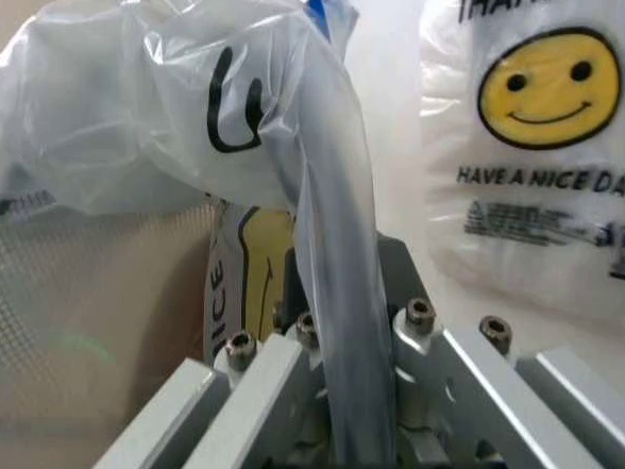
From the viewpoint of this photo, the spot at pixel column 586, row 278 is 36.1 cm away.
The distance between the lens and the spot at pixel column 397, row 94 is 53.6 cm.
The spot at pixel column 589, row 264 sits 35.5 cm from the camera.
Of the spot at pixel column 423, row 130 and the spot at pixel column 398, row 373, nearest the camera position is the spot at pixel column 398, row 373.
